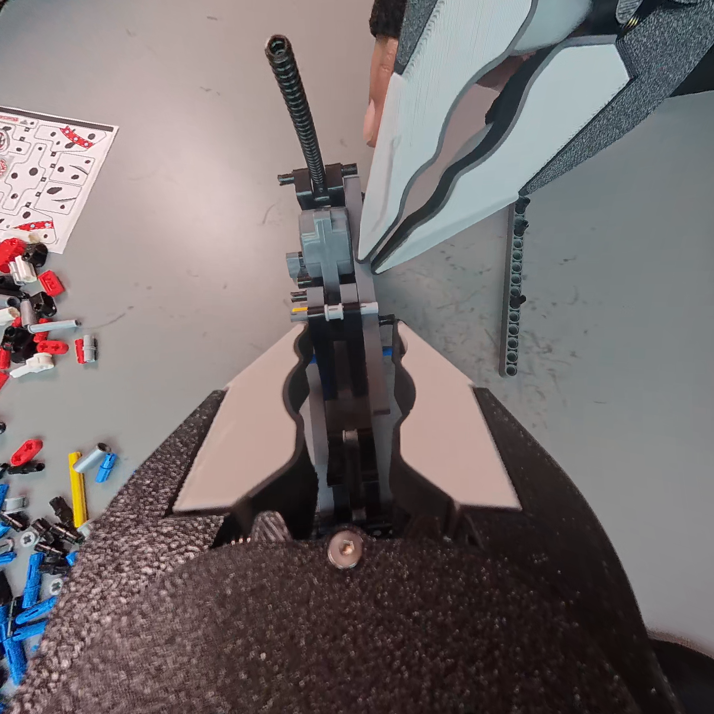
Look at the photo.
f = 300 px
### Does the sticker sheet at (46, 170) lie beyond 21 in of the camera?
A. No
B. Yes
A.

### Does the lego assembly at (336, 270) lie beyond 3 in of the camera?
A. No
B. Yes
B.

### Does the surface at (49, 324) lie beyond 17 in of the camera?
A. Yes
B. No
B.

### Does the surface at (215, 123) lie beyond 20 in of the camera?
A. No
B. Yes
A.

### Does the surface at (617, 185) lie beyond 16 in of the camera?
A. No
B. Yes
A.

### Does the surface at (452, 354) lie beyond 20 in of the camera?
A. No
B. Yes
A.

